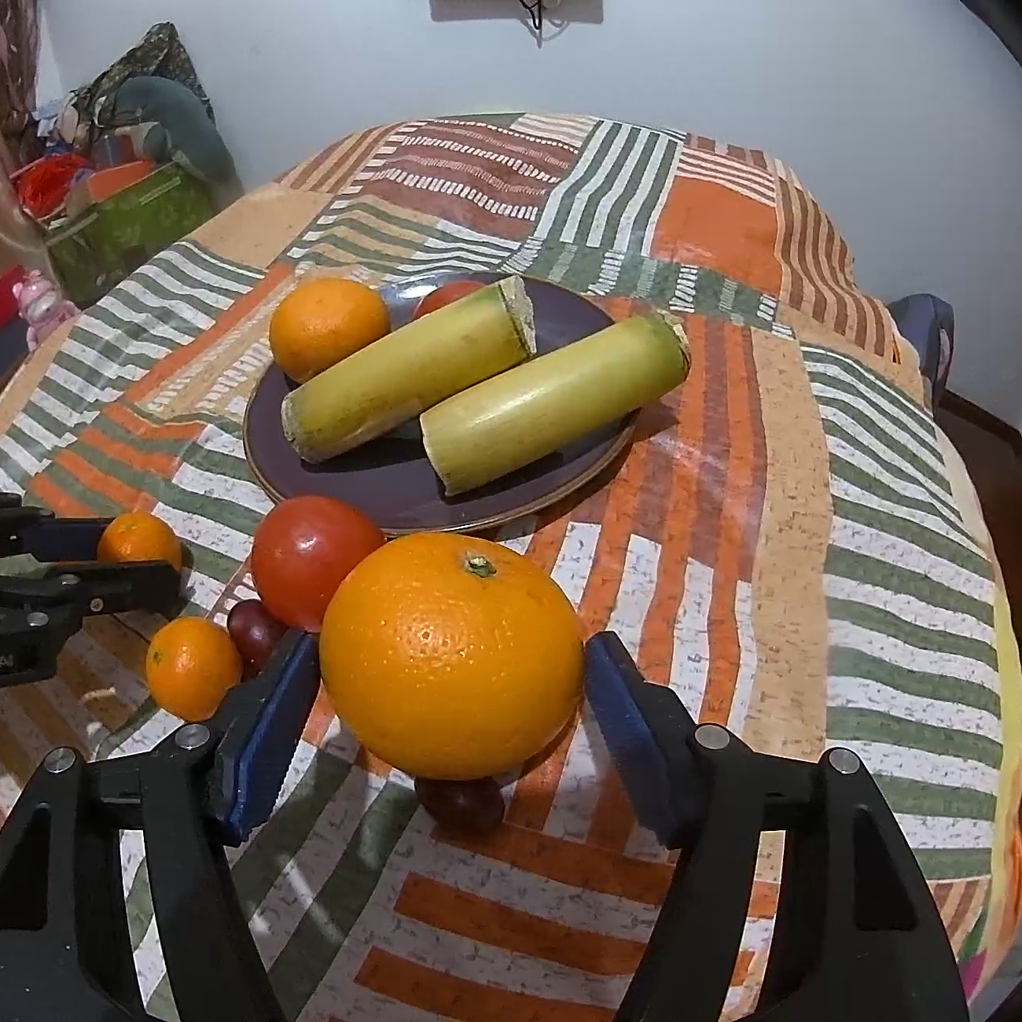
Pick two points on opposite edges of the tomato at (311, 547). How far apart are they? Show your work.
Actual size ≈ 4.1 cm
Edges: (267, 608), (344, 503)
Size in pixels = √((344 - 267)² + (608 - 503)²) = 130 px
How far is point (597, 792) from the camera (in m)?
0.112
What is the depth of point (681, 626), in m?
0.148
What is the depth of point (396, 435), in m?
0.220
